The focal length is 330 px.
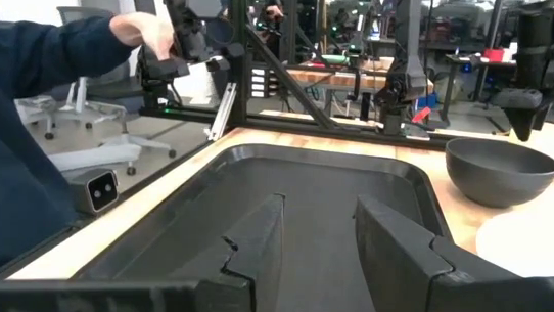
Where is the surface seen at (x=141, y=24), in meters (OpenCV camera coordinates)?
(-0.212, -0.207, 0.531)

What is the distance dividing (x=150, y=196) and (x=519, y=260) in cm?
48.6

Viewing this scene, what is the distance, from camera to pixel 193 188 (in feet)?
1.605

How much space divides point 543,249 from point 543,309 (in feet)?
1.524

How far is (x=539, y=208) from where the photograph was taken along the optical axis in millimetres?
472

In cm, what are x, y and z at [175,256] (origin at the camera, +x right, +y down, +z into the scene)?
(-11.3, 11.2, 37.5)

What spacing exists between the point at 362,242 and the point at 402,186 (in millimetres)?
474

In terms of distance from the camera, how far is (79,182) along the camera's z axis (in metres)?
0.413

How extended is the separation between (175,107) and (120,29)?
0.375 metres

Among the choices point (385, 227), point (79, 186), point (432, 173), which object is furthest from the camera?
point (432, 173)

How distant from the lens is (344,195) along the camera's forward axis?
1.663ft

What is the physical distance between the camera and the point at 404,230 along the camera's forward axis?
0.247ft

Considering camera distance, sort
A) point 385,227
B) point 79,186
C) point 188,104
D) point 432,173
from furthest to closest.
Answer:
point 188,104 → point 432,173 → point 79,186 → point 385,227

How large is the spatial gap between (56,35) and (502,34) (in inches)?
159.56

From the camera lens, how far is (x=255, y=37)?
738 millimetres

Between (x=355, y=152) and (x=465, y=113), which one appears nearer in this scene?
(x=355, y=152)

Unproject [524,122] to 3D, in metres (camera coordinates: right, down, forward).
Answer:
(0.387, -0.053, 0.491)

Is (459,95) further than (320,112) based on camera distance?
Yes

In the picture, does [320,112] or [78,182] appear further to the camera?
[320,112]

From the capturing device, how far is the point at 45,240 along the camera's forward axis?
39.4 cm

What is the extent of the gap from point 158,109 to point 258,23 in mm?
349

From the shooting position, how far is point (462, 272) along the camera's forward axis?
56 mm

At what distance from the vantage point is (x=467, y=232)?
41.4 cm
